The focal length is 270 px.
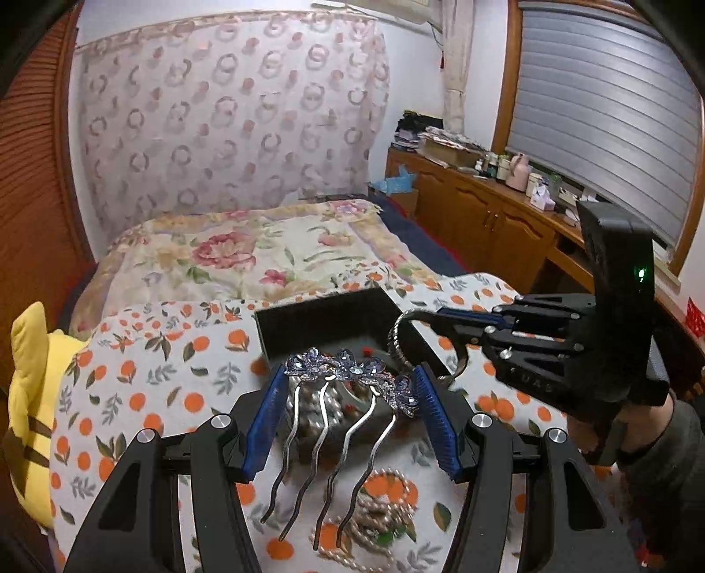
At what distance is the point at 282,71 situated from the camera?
4.296 feet

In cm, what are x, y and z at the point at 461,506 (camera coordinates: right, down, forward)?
(8.8, 16.7, 15.9)

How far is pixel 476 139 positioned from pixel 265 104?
156.2 cm

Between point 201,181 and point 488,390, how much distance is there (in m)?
2.01

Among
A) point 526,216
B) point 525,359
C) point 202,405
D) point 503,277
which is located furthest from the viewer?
point 503,277

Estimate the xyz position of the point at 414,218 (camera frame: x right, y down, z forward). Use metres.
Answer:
(0.462, -0.603, 1.919)

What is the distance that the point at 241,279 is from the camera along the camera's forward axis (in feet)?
2.63

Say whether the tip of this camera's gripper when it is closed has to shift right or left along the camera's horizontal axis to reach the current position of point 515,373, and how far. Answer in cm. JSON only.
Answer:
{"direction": "right", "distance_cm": 9.2}

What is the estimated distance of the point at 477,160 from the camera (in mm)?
1524

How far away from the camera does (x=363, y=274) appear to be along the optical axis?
0.74 meters

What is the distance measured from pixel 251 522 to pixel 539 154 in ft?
6.88

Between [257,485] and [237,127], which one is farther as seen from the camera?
[237,127]

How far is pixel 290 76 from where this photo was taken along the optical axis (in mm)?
1354

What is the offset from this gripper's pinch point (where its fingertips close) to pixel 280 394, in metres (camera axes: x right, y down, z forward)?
(-0.029, 0.003, -0.029)

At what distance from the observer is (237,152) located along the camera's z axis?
5.132 ft

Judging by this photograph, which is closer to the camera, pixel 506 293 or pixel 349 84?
pixel 506 293

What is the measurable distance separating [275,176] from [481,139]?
158.2 cm

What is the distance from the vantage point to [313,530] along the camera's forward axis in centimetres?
14.0

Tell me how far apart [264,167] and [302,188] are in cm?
35.8

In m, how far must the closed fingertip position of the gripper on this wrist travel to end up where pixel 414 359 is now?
0.13

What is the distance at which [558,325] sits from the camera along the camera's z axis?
15.4cm

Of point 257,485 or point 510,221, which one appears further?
point 510,221

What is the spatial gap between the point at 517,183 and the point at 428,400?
1769 mm

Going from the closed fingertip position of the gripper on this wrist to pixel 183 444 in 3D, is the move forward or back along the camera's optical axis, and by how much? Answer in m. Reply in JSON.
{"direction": "back", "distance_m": 0.067}

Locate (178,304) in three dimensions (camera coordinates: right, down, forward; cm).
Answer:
(-40.5, 1.1, 53.9)

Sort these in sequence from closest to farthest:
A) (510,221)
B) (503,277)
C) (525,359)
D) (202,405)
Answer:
(525,359) → (202,405) → (510,221) → (503,277)

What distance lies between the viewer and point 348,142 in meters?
1.83
